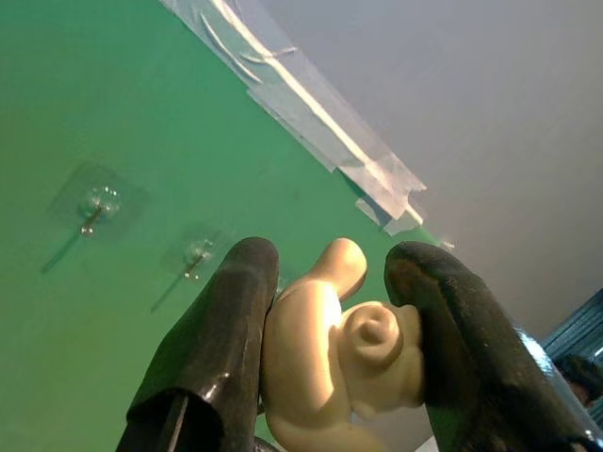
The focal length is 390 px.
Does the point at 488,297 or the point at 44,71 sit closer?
the point at 488,297

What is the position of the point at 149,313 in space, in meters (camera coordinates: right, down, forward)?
(-0.141, 0.080, 0.348)

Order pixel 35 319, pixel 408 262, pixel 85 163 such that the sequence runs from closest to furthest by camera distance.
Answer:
pixel 408 262, pixel 85 163, pixel 35 319

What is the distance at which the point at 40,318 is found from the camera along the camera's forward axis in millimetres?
312

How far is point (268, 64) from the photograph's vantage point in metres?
0.28

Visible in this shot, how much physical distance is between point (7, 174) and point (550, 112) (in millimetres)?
521

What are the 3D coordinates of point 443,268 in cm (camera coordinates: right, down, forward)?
(2.8, 0.9, 7.7)

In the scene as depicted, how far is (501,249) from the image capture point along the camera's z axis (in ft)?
1.73

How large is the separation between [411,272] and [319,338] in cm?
2.7

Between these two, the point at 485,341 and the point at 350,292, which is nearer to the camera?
the point at 485,341

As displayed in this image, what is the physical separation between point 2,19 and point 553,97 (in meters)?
0.49

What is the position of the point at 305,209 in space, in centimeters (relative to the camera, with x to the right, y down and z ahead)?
(0.2, -1.6, 36.0)

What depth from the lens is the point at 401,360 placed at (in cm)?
7.2

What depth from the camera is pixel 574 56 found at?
40.3cm

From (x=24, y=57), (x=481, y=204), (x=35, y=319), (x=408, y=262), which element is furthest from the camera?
(x=481, y=204)

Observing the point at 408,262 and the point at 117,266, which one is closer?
the point at 408,262

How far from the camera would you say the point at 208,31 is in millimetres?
256

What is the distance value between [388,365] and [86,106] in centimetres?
26.1

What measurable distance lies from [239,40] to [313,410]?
26.2 cm

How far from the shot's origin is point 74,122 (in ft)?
0.82

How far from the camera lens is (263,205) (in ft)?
1.12

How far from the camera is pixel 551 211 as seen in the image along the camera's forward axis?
527mm

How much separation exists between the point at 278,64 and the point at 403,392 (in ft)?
0.88
